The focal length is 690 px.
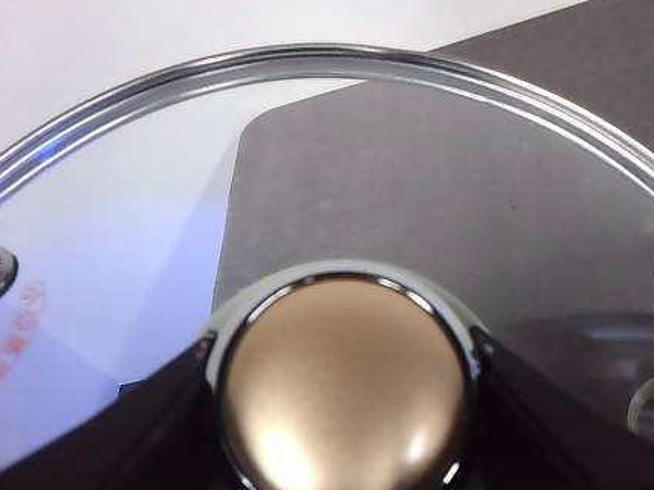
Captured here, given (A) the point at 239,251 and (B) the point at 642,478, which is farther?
(A) the point at 239,251

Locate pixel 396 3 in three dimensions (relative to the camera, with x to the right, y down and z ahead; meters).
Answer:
(0.087, -0.303, 0.855)

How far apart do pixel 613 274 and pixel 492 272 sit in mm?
103

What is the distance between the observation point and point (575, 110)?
18.1 centimetres

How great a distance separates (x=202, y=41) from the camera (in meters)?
0.917

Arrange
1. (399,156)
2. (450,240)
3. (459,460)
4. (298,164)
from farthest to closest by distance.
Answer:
(298,164)
(399,156)
(450,240)
(459,460)

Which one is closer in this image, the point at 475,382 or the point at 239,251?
the point at 475,382

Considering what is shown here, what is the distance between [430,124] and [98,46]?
0.469m

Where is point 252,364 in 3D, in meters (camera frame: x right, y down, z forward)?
(-0.011, 0.018, 0.109)

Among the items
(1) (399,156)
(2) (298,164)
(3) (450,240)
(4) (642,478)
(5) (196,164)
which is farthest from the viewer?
(5) (196,164)

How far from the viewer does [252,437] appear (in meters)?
0.103

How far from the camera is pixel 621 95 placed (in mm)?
732

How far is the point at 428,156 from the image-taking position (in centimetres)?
76.8

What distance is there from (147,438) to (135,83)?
11.5 centimetres

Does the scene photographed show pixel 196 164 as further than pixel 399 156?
Yes

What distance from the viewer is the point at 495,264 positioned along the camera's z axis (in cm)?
63.2

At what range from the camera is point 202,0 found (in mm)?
870

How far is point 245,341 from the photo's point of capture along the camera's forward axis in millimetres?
111

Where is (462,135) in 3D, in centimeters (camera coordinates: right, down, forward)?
(15.1, -12.3, 76.4)

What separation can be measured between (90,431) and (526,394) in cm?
6.3

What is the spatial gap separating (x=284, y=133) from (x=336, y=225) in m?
0.198

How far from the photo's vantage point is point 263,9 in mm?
873
